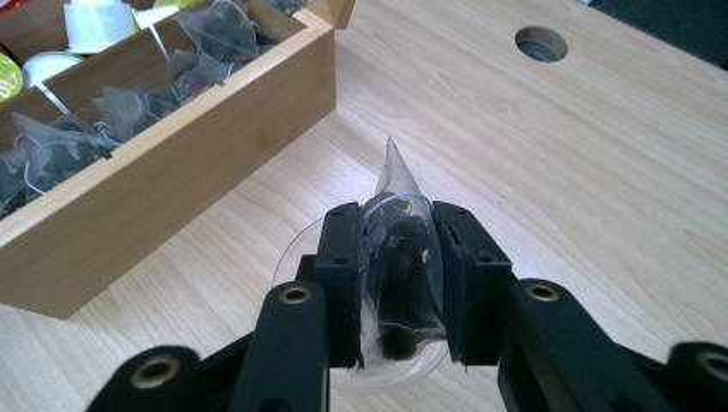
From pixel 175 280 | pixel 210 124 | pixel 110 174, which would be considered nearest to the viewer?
pixel 110 174

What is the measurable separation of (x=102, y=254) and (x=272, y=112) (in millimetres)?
129

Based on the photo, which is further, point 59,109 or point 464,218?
point 59,109

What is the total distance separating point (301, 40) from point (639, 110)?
285 millimetres

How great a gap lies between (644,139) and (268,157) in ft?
0.97

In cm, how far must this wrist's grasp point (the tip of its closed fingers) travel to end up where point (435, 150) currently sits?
18.5

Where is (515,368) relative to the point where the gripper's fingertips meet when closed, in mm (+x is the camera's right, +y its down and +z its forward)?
(20, 25, -41)

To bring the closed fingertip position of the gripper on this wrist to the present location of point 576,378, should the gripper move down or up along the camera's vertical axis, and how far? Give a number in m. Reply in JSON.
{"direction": "down", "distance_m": 0.017}

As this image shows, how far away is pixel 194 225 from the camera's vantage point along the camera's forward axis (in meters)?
0.25

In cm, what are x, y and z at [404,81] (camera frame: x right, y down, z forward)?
(3.5, -10.5, 31.7)

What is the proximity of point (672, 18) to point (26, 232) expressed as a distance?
76.39 inches

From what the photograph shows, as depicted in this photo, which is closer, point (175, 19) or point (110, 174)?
point (110, 174)

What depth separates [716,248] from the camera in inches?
10.14

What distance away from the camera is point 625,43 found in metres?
0.35

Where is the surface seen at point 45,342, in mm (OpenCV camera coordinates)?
(-181, 78, 211)

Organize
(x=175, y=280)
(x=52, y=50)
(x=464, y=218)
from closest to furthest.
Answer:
(x=464, y=218) → (x=175, y=280) → (x=52, y=50)

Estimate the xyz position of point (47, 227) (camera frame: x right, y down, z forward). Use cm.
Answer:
(-14.6, 1.0, 17.1)

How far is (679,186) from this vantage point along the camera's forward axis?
28.0 cm

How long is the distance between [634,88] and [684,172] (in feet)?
0.29

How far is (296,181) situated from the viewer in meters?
0.27

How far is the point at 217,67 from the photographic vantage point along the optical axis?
234 millimetres

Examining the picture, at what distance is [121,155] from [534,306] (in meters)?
0.20

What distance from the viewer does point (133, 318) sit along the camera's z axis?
220mm

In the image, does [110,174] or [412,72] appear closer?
[110,174]

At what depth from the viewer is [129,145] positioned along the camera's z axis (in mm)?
186

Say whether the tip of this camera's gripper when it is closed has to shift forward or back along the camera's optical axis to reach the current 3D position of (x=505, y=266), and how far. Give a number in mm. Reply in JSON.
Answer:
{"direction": "back", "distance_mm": 39}

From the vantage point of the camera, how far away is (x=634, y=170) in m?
0.28
